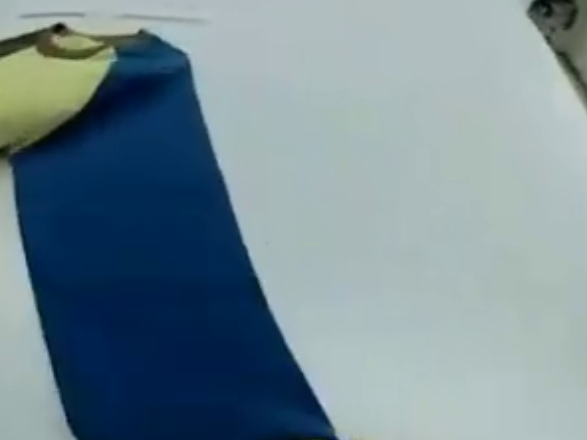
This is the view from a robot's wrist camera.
nearest to cam (the spot at pixel x=381, y=296|the spot at pixel x=121, y=28) ... spot at pixel x=381, y=296
range delta the spot at pixel x=570, y=248 minus the spot at pixel x=141, y=373 (cm) ... 9
farther of the spot at pixel x=58, y=88 and the spot at pixel x=46, y=228 ... spot at pixel x=58, y=88
